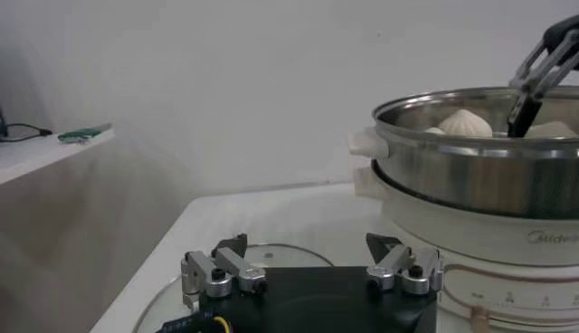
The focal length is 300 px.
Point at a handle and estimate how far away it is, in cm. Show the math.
Position in the image: (366, 144)
Opposite edges: (347, 142), (386, 142)
Size in the image = 386 - 347 = 39 px
True size ~ 4.7 cm
Depth = focal length * true size / size in the image = 300 * 4.7 / 39 = 36.2 cm
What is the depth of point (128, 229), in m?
0.81
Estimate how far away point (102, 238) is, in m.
0.82
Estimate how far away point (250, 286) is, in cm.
15.8
